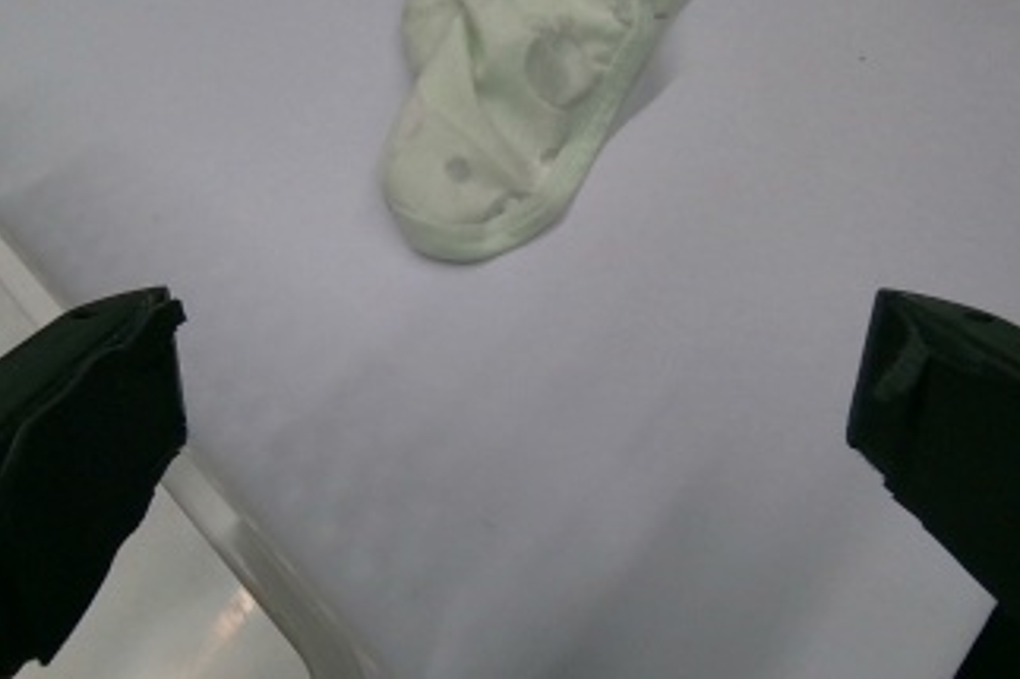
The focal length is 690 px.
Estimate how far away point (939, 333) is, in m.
0.076
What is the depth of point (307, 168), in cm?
25.7
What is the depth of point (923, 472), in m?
0.079
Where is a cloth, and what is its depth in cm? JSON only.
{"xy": [522, 83], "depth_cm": 23.0}
